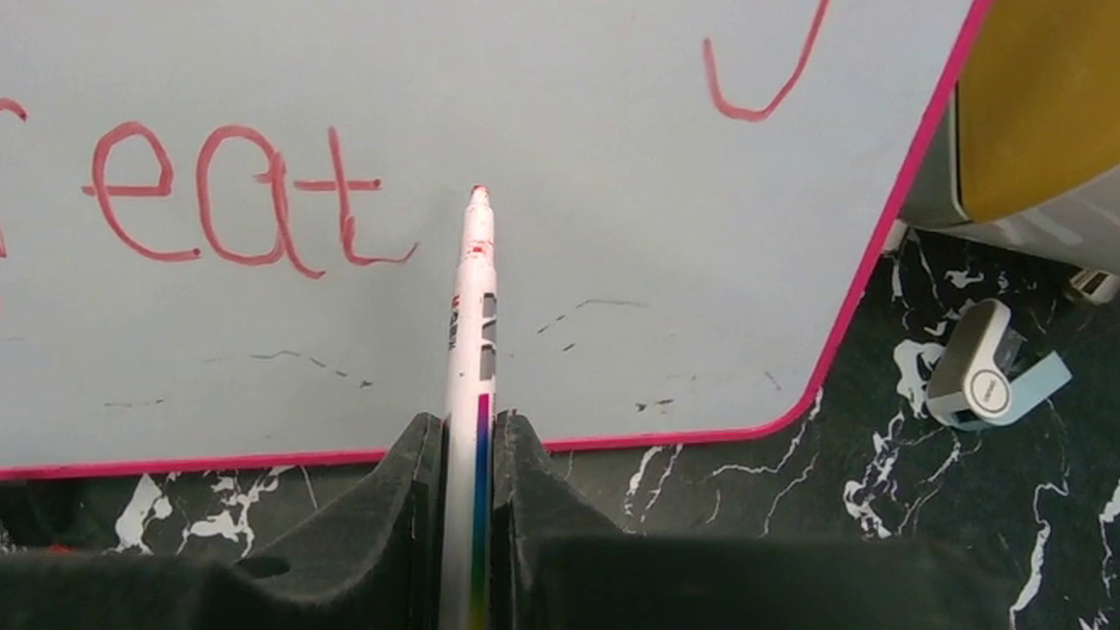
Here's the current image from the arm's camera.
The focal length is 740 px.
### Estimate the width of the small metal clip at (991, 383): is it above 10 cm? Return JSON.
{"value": false}

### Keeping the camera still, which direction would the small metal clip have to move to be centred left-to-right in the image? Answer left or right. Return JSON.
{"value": "left"}

